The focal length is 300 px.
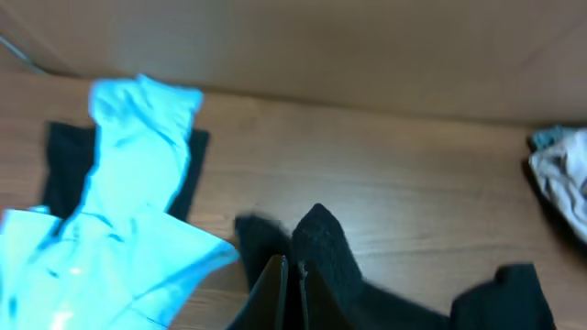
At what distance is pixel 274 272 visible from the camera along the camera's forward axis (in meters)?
0.080

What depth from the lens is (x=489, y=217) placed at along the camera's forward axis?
0.569m

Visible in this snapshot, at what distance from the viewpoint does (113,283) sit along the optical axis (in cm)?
45.1

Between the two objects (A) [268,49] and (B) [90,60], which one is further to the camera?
(B) [90,60]

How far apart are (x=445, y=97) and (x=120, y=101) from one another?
2.053 feet

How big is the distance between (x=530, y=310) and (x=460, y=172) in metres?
0.259

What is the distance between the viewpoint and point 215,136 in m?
0.588

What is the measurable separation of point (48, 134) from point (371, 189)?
1.978 ft

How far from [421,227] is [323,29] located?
38.7 cm

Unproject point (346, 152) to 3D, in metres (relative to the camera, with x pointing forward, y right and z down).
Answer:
(0.598, 0.103, -0.026)

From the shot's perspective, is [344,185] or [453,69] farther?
[344,185]

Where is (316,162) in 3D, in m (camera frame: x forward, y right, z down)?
(0.584, 0.044, -0.006)

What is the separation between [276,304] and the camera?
2.51 inches

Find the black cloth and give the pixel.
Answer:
[320,243]

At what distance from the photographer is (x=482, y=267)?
53.2 centimetres

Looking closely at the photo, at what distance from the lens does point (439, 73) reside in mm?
496

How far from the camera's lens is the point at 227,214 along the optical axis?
1.743 feet

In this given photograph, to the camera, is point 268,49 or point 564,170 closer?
point 268,49
